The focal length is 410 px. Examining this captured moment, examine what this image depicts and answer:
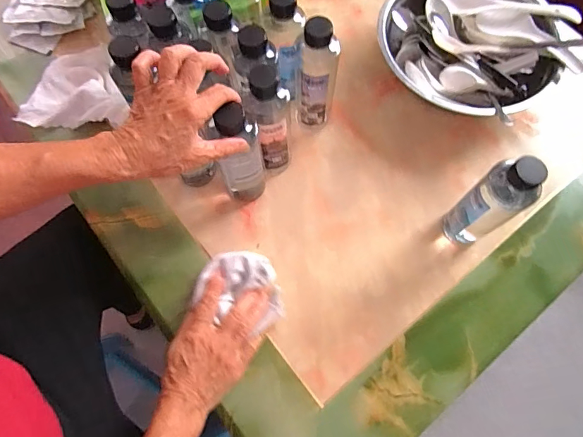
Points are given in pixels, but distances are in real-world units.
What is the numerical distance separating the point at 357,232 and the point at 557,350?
823 mm

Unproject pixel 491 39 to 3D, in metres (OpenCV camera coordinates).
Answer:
(0.297, -0.266, 0.598)

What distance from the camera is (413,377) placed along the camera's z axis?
48.7 centimetres

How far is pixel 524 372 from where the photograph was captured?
3.406 ft

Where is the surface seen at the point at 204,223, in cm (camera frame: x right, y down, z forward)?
(-11.5, 0.7, 55.7)

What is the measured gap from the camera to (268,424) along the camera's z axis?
47.7 cm

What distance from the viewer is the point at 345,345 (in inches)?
19.79

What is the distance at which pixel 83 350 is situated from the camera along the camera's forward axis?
48.4 cm

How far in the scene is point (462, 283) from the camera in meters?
0.52

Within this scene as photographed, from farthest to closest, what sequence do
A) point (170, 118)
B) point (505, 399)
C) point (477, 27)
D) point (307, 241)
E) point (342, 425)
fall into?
point (505, 399), point (477, 27), point (307, 241), point (342, 425), point (170, 118)

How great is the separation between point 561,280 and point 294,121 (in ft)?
1.36

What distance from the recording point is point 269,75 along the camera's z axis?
419 millimetres

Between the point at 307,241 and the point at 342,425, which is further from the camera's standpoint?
the point at 307,241

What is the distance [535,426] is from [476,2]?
941 mm

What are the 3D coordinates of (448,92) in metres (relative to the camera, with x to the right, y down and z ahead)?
(0.227, -0.183, 0.587)

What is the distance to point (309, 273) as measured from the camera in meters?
0.53

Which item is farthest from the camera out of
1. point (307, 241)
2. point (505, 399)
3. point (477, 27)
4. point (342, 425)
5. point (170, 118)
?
point (505, 399)

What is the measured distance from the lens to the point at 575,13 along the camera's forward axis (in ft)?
1.87

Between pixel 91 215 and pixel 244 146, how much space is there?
277 millimetres

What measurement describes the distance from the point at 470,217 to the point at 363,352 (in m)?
0.20

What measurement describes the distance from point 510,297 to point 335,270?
0.22 m

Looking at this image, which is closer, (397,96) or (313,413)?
(313,413)

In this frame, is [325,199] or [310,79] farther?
[325,199]
